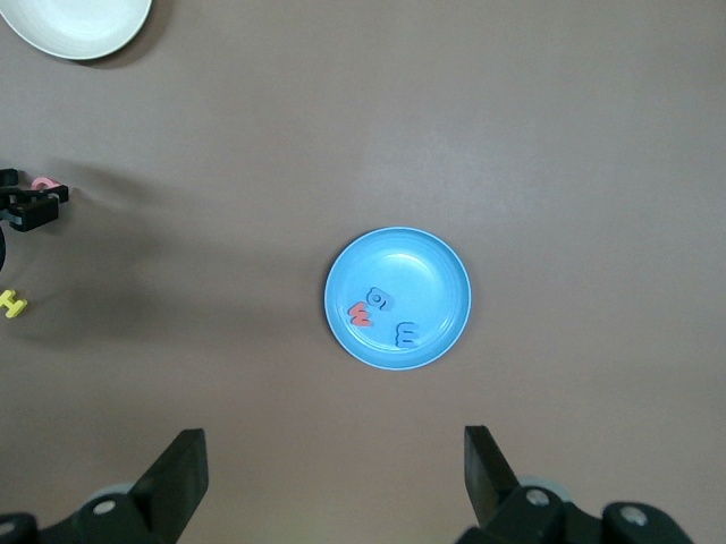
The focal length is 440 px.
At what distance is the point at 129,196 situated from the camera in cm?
59.1

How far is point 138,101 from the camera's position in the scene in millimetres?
573

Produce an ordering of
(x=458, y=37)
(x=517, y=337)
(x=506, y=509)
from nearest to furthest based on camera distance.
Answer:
(x=506, y=509) < (x=458, y=37) < (x=517, y=337)

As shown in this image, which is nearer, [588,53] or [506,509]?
[506,509]

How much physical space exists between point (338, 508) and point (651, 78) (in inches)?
29.63

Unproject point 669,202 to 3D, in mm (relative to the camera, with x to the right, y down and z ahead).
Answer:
(422, -99, 602)

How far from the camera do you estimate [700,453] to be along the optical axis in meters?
0.66

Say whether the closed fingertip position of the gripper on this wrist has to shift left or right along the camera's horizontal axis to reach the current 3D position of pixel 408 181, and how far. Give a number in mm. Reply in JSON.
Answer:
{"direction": "right", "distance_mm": 70}

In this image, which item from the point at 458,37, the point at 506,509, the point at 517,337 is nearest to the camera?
the point at 506,509

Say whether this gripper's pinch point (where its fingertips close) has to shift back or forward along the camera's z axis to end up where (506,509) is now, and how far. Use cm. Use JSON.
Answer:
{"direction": "back", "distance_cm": 6.2}

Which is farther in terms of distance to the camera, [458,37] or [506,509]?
[458,37]

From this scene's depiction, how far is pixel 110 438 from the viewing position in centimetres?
64.2

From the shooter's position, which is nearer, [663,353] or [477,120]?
[477,120]

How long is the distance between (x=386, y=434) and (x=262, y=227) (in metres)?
0.35

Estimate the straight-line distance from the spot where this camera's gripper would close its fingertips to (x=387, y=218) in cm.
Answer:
45.9

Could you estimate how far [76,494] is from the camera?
65.4 cm

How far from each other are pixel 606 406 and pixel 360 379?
14.44 inches

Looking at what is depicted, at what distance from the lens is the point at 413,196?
1.958ft

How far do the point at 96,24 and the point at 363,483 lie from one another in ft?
2.38

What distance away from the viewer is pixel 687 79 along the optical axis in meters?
0.58

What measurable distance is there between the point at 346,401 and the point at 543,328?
0.30m

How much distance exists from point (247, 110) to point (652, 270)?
23.67 inches

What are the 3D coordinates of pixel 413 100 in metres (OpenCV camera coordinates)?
(0.064, -0.230, 0.579)

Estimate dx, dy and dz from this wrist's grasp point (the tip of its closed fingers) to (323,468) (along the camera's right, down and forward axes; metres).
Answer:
(-0.051, 0.231, 0.489)

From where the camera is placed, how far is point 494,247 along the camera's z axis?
1.994 feet

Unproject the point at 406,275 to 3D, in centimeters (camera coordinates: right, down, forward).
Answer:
(5.7, 0.3, 60.7)

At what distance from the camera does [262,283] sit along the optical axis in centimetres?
61.1
